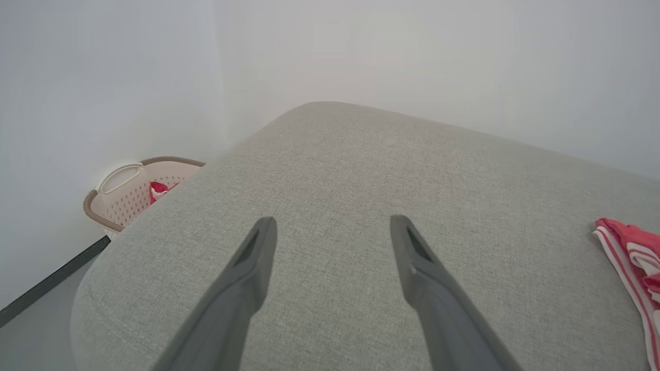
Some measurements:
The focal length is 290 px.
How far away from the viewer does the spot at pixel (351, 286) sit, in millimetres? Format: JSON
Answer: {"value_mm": 228}
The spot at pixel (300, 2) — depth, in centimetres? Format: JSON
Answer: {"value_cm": 63.2}
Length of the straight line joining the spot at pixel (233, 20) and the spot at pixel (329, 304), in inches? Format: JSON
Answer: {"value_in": 29.3}
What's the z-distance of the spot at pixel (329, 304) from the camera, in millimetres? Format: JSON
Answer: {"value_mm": 218}
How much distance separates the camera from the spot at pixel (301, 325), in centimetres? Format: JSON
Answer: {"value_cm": 20.8}
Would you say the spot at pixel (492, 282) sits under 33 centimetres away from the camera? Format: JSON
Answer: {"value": true}
